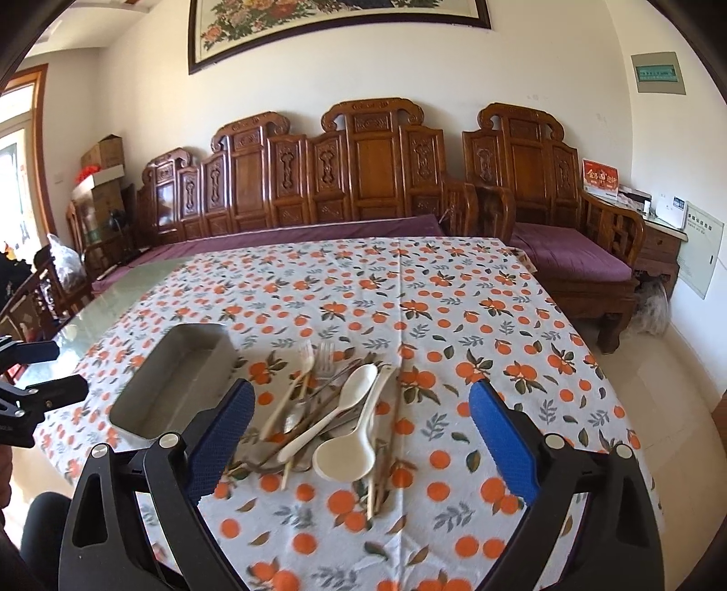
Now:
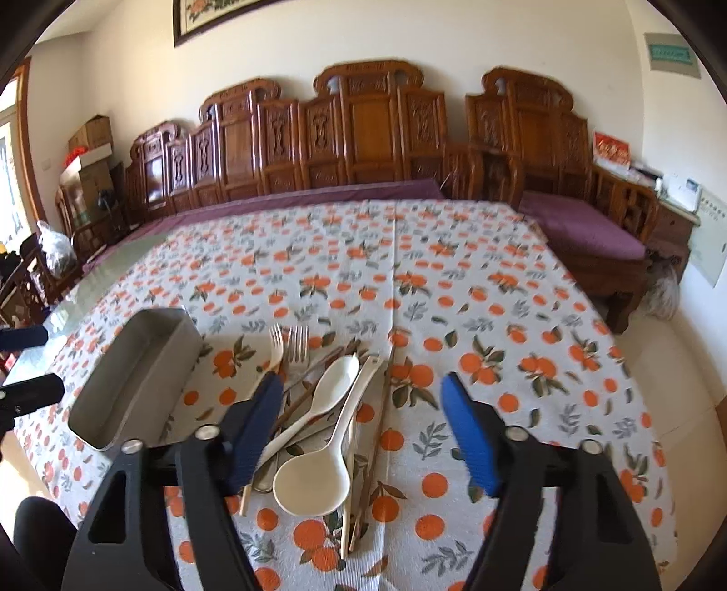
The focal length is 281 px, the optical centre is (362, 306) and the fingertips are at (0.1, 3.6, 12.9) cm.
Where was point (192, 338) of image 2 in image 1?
[229, 352]
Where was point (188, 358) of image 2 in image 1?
[225, 368]
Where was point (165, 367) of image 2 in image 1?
[210, 373]
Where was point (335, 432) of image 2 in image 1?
[359, 422]
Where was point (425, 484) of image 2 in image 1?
[433, 459]
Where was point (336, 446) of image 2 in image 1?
[361, 432]
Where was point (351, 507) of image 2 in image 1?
[375, 478]
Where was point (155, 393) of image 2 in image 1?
[200, 395]
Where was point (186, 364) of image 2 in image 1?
[224, 373]
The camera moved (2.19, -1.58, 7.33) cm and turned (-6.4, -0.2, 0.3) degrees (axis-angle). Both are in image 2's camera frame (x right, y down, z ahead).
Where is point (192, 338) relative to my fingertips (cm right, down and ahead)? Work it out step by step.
Match in image 1: (229, 352)
Lens distortion: too large to triangulate
Estimated depth ≈ 29.4 cm
Right of the camera ≈ -20.6 cm
Down from the camera ≈ 3.9 cm
Offset = (right, down, depth) - fingertips = (-20.6, 3.9, 29.4) - (0.1, 3.6, 12.9) = (-20.7, 0.3, 16.5) cm
Between the fingers? no
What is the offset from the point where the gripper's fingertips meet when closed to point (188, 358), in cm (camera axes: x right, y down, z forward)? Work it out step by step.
Match in image 1: (225, 368)
Lens distortion: too large to triangulate
Estimated depth ≈ 28.4 cm
Right of the camera ≈ -20.6 cm
Down from the camera ≈ 6.1 cm
Offset = (right, down, depth) - fingertips = (-20.6, 6.1, 28.4) - (0.1, 3.6, 12.9) = (-20.7, 2.5, 15.5) cm
Between the fingers? no
